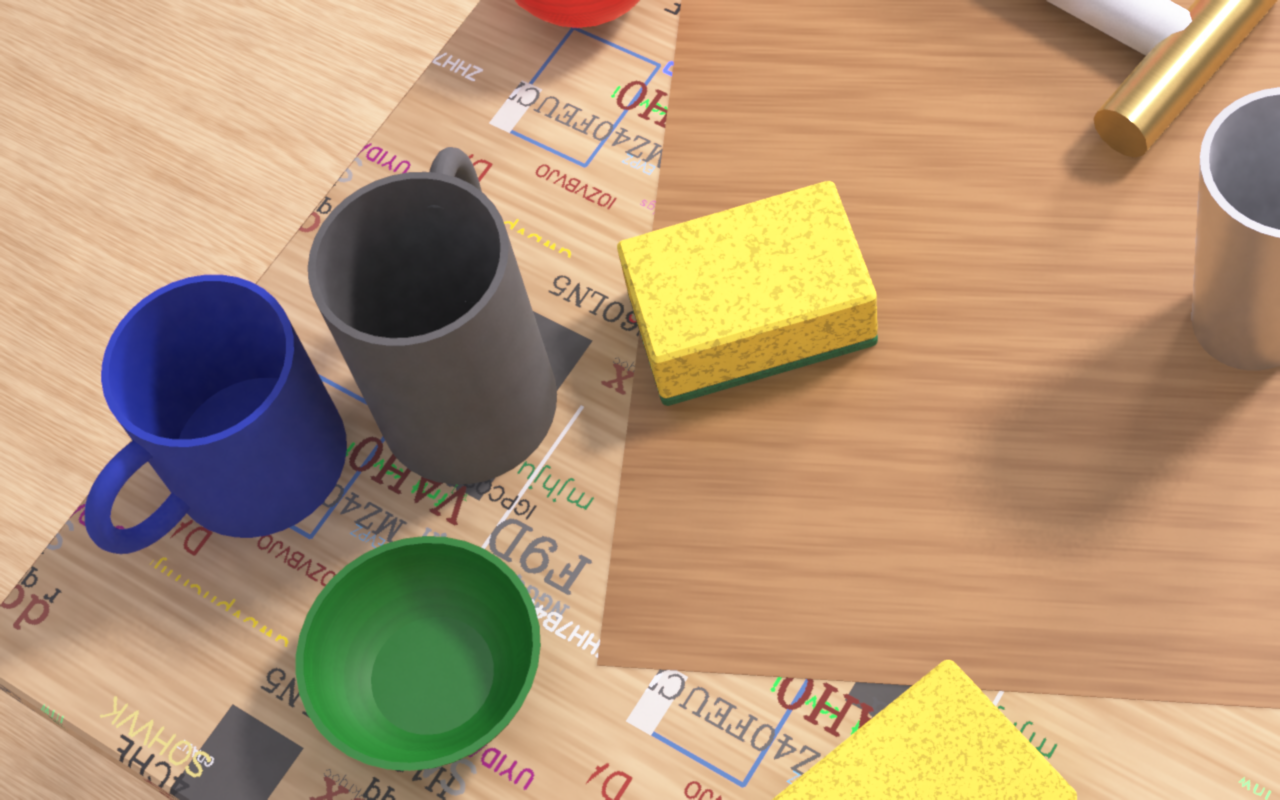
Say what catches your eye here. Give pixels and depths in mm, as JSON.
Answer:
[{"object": "bowl", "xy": [418, 653], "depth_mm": 796}, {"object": "mug", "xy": [205, 388], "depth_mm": 856}]

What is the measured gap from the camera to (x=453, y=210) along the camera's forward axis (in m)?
0.78

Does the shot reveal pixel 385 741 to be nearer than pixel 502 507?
Yes

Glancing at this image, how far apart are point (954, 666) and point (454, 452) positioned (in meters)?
0.21

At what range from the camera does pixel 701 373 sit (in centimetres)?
82.1

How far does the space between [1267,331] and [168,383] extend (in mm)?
437

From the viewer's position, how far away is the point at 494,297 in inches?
29.13

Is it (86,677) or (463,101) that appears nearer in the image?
(86,677)

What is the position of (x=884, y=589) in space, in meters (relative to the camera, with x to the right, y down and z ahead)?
(0.095, 0.073, 0.789)

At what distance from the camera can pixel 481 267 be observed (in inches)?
32.12

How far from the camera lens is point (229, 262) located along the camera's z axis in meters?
1.81

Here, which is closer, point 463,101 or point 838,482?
point 838,482

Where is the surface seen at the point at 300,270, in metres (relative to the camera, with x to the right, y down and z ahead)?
(-0.149, -0.057, 0.893)

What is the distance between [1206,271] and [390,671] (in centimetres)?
34.8

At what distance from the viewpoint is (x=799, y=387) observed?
0.83 meters

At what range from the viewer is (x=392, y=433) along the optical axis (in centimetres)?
81.0

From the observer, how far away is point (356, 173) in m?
0.91

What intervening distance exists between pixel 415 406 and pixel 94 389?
1.06 meters
